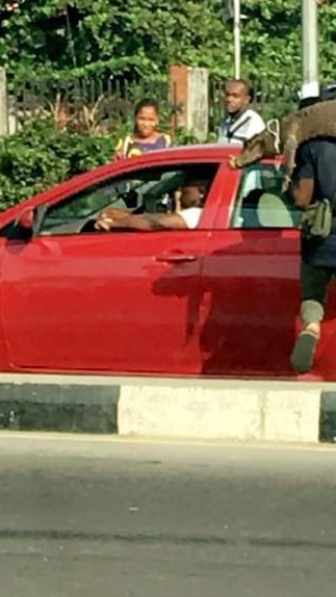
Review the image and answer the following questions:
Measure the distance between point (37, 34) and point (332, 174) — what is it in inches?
1963

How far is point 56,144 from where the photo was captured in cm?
2077

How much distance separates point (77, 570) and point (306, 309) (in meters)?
3.63

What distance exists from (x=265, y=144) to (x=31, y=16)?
49.2 m

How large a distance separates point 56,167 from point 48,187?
205mm

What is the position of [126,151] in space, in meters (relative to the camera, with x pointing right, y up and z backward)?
(-0.27, 0.94, -15.25)

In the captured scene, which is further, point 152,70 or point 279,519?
point 152,70

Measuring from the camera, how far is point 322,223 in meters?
10.8

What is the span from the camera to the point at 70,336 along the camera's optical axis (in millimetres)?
11738

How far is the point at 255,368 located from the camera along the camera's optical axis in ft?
37.7

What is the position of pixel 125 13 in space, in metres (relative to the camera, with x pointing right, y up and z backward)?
(-1.06, 7.13, -59.55)

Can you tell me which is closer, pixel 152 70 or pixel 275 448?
pixel 275 448

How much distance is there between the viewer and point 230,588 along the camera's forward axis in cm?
724

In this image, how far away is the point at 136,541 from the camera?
8.06 m

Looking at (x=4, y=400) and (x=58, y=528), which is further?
(x=4, y=400)

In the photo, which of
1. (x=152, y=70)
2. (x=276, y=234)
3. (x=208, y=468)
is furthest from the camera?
(x=152, y=70)

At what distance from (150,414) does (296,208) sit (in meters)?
1.36

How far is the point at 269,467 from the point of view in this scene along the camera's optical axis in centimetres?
979

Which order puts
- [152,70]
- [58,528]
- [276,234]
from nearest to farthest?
1. [58,528]
2. [276,234]
3. [152,70]

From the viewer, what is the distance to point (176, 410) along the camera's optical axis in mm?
10727

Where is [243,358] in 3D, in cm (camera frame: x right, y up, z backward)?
(37, -29, -1148)

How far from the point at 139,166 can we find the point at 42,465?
248cm

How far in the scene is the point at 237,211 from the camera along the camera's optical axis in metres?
11.6
